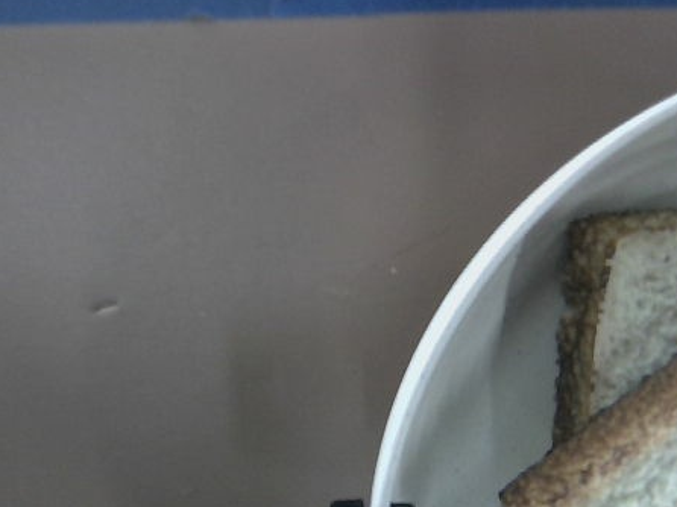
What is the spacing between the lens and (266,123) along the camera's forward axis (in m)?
0.187

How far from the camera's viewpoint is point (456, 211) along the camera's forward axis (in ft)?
0.642

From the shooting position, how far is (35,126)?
0.181 m

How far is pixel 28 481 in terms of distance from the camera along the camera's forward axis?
0.195 metres

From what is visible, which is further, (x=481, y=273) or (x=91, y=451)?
(x=91, y=451)

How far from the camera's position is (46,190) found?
184mm

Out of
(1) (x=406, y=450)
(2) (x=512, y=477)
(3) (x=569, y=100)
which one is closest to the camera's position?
(1) (x=406, y=450)

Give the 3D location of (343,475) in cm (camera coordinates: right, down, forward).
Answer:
(0.2, 6.6, 20.5)

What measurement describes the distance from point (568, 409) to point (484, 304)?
0.133 feet

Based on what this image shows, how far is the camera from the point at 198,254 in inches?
7.49

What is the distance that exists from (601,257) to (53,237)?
13.8 centimetres

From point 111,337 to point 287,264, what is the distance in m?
0.053

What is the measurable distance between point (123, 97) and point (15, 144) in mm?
30

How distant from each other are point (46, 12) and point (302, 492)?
0.483 ft

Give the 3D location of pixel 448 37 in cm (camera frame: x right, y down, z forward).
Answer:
(2.8, -5.6, 18.8)

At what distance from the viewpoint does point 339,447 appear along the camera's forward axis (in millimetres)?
203

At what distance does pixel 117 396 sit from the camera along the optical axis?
0.194 m

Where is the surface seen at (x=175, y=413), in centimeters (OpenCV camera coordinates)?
(-4.6, 4.6, 19.6)

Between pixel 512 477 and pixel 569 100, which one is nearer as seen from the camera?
pixel 512 477

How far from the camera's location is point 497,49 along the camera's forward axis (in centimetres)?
18.9

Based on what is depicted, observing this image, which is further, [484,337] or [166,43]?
[166,43]

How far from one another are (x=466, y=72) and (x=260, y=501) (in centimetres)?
13.4

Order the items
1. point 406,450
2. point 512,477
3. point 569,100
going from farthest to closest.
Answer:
point 569,100 → point 512,477 → point 406,450
